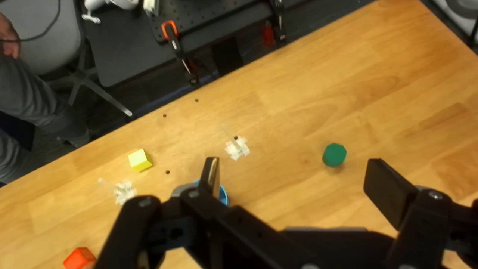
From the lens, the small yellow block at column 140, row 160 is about 0.56 m away.
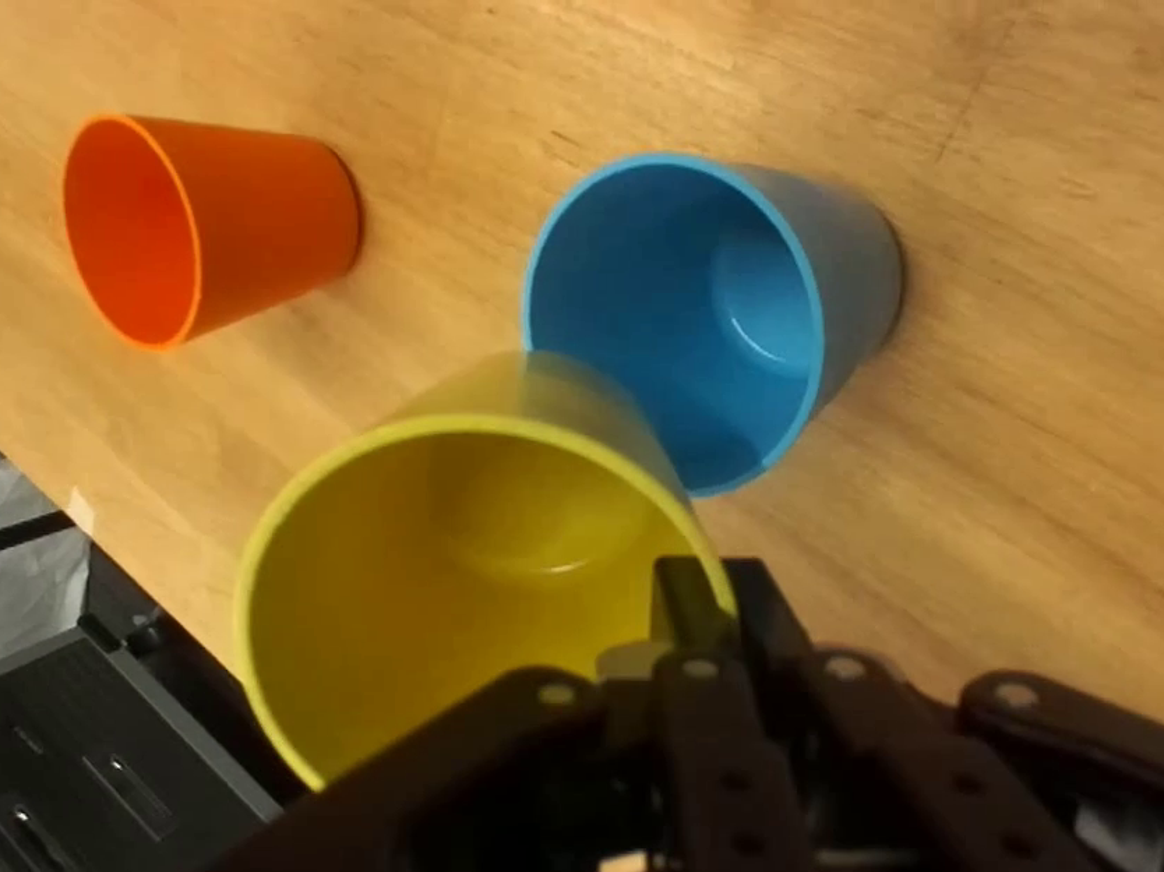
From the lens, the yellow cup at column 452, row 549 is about 0.23 m away.
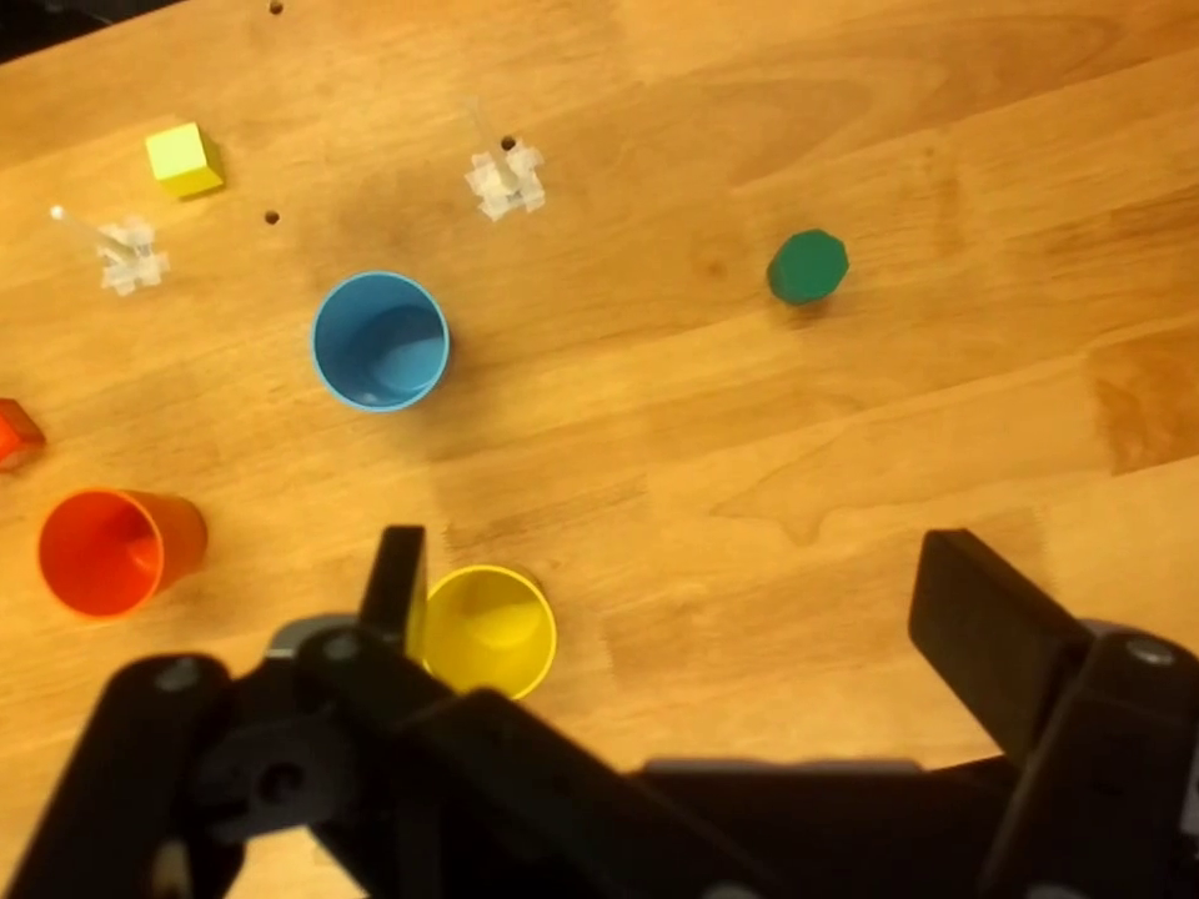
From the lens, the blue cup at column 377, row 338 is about 0.58 m away.
